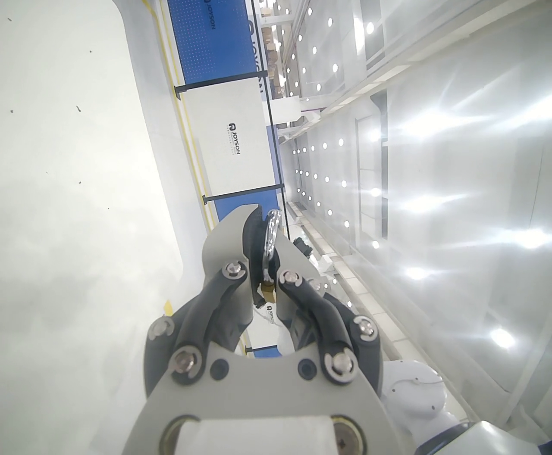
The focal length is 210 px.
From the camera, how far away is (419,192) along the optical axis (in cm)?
391.4

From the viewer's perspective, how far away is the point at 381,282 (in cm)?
546.0

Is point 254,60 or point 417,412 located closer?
point 417,412

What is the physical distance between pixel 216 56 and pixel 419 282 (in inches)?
209.98

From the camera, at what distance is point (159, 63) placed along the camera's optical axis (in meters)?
2.272

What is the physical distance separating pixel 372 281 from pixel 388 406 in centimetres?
622.8

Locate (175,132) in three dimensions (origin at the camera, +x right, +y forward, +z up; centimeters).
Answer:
(-114.6, 251.1, 116.7)

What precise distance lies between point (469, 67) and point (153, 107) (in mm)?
4222

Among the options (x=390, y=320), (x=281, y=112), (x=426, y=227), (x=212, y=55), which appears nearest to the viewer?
(x=212, y=55)

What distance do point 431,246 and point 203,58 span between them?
4.834m

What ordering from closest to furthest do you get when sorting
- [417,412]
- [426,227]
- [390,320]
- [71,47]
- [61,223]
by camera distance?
[61,223] < [71,47] < [417,412] < [426,227] < [390,320]

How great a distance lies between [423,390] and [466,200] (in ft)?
12.921

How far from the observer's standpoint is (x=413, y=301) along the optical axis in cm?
444.1

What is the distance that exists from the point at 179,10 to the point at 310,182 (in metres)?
6.909

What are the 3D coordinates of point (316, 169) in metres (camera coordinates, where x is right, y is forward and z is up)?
(1.940, 8.219, 2.283)

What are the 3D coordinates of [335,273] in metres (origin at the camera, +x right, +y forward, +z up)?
(2.315, 7.087, -1.595)

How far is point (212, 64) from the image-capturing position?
8.161ft

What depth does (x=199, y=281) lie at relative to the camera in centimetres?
238.1

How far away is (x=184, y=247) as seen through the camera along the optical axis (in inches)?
85.88

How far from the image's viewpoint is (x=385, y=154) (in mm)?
4805

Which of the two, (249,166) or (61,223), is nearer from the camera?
(61,223)

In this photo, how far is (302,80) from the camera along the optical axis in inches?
259.44

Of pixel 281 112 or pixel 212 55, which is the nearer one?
pixel 212 55
